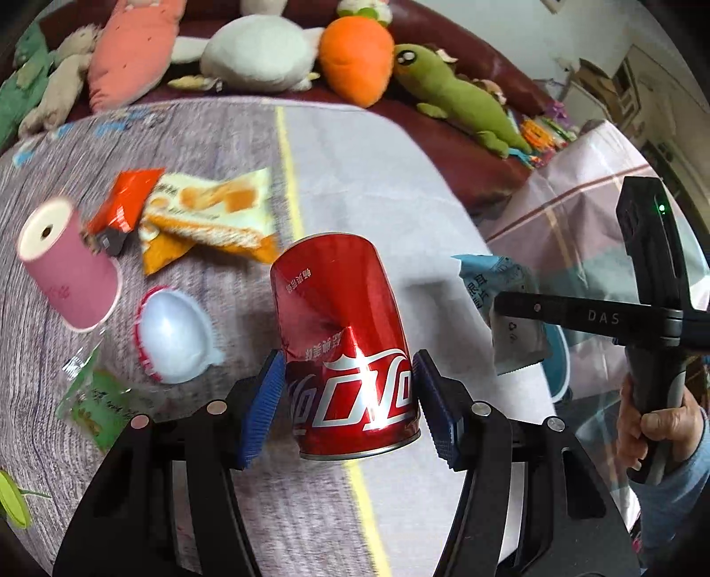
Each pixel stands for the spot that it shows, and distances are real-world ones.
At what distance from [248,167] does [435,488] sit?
35.6cm

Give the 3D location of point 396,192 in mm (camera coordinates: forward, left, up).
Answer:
(323, -61, 119)

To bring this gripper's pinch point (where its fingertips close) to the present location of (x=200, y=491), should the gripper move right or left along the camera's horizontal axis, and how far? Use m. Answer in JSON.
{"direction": "left", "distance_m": 0.032}

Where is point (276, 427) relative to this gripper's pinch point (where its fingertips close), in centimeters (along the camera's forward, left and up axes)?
(2.6, 4.6, -5.5)

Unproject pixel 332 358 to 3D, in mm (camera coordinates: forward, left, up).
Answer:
(90, 5, -24)

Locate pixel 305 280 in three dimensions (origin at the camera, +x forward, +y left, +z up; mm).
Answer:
(102, 16, 3)

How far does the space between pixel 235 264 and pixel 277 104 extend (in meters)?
0.32

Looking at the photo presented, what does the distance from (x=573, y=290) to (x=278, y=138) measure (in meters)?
0.58

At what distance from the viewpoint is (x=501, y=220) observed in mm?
504

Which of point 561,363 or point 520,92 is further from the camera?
point 520,92

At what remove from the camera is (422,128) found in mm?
673

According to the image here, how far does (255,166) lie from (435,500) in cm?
36.3

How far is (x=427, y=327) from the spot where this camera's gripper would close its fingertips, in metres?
0.13

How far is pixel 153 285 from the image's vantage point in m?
0.17

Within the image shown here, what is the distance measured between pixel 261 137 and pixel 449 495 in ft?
1.42

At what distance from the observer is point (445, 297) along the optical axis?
26.2cm

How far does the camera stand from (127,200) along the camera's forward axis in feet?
0.47

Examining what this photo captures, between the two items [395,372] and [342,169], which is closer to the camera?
[395,372]

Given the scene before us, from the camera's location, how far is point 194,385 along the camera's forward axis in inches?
5.98

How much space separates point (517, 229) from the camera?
46.4cm

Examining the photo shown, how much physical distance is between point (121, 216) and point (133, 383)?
11.7 centimetres

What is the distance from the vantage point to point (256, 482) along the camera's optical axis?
0.13 m

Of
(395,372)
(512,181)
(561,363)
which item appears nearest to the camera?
(395,372)

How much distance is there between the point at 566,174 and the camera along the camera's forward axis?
1.284ft

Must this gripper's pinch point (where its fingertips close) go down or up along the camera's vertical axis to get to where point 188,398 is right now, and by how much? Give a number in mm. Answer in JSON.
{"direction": "down", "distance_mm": 37}

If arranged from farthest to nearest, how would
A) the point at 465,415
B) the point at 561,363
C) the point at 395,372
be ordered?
1. the point at 561,363
2. the point at 395,372
3. the point at 465,415

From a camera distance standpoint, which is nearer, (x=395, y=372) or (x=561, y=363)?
(x=395, y=372)
